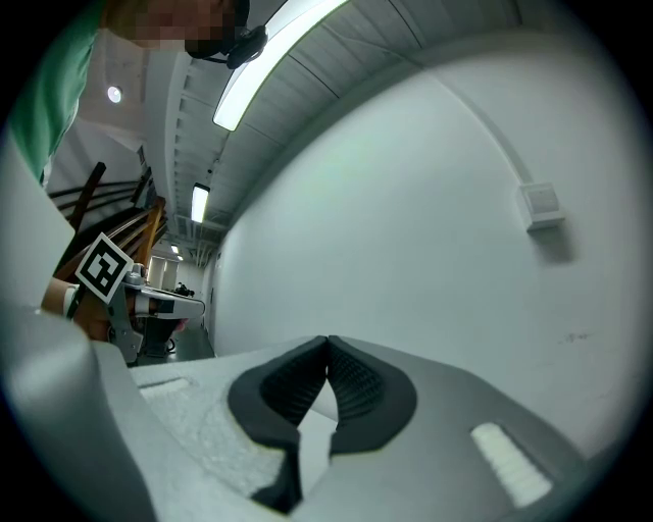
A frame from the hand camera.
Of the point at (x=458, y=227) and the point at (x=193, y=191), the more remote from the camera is the point at (x=193, y=191).
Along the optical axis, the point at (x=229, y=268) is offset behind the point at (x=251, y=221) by 31.2cm.
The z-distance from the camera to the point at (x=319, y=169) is 77.1cm.
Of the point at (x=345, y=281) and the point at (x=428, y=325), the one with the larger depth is the point at (x=345, y=281).
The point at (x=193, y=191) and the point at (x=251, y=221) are 98.5cm apart.
